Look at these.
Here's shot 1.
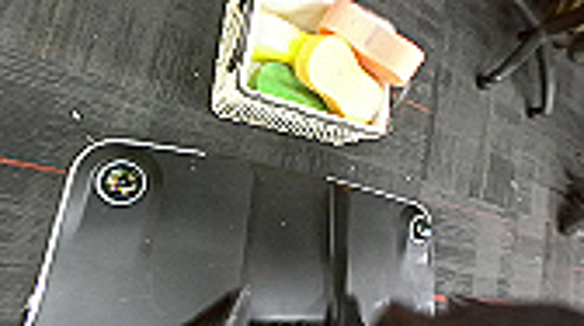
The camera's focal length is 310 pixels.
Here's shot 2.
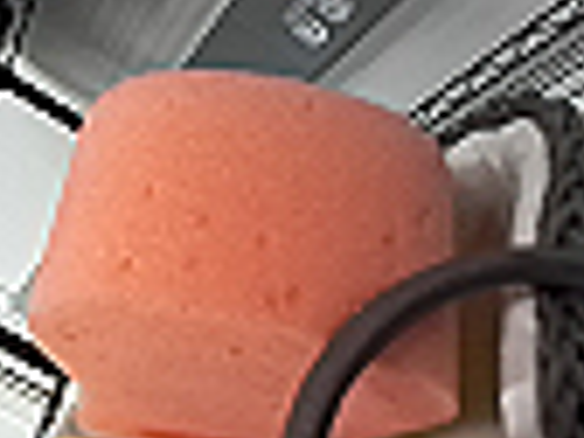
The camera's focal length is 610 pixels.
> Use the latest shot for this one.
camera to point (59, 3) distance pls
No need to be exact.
That's 755 millimeters.
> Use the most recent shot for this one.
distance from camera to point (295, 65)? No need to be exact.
Roughly 669 millimeters.
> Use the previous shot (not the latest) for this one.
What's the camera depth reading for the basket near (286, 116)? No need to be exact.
Depth: 662 millimeters.
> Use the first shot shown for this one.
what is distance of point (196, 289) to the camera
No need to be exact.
411 millimeters or so.
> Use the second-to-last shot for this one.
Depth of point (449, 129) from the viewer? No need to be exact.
Around 1142 millimeters.
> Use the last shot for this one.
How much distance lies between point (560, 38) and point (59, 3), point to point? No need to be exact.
I'd say 576 millimeters.
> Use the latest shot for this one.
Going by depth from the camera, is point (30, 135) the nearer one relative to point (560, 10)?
nope
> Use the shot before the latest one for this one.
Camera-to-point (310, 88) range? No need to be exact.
683 millimeters, roughly.
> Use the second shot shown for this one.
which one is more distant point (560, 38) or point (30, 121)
point (30, 121)
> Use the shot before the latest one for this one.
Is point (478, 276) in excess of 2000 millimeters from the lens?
nope
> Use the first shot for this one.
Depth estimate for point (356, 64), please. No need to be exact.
The camera is 675 millimeters from point (356, 64).
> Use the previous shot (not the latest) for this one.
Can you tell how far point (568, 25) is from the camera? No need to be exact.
Estimated at 1163 millimeters.
